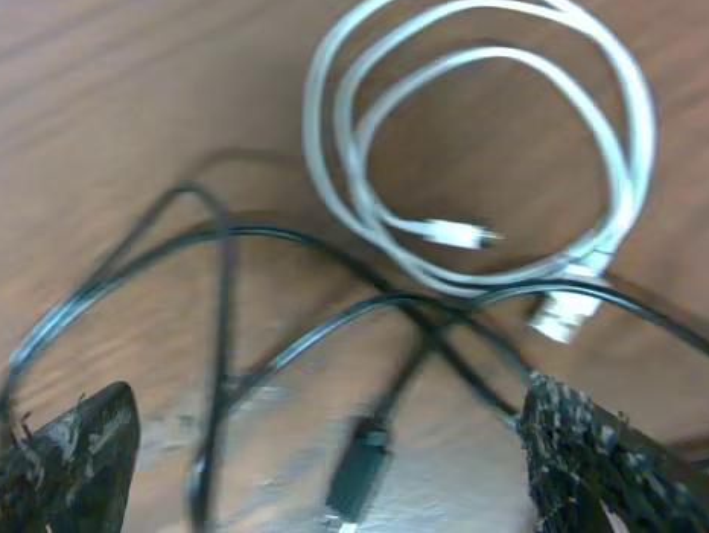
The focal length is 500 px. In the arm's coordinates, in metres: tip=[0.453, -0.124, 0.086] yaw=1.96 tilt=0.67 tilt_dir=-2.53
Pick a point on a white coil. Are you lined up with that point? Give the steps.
White coil: at (632, 122)
Going straight down, the gripper lands at: (365, 404)
Offset right in the image ≈ 0.102 m
Offset up in the image ≈ 0.104 m
Image right, in the arm's axes = (cos(yaw), sin(yaw)) = (cos(1.96), sin(1.96)) = (-0.379, 0.925)
Image up, in the arm's axes = (-sin(yaw), cos(yaw)) = (-0.925, -0.379)
Move = offset right × image right + offset up × image up = 0.102 × (-0.379, 0.925) + 0.104 × (-0.925, -0.379) = (-0.135, 0.055) m
Target = tip + move = (0.453, -0.124) + (-0.135, 0.055) = (0.318, -0.069) m
Distance to move = √((-0.135)² + 0.055²) = 0.146 m
Lined up (within 0.02 m)? 0.146 ≥ 0.02, so no
